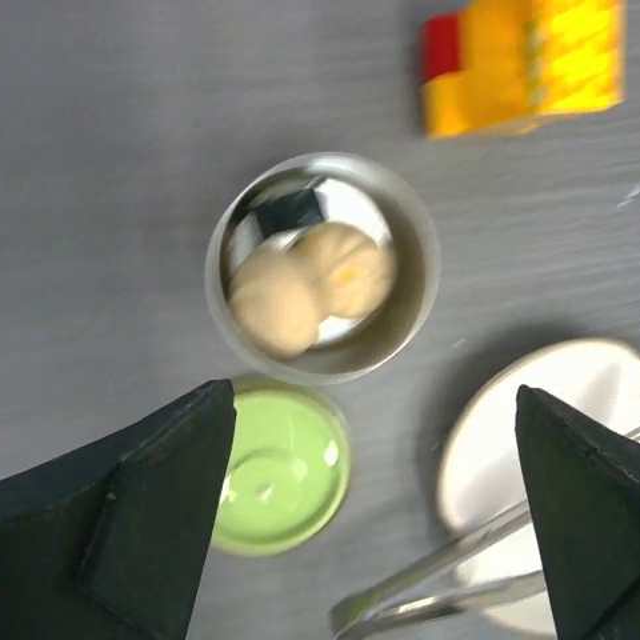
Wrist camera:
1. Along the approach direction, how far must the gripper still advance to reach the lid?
Roughly 8 cm.
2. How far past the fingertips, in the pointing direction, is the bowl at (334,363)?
Roughly 11 cm.
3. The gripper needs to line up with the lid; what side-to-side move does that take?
6 cm to the left.
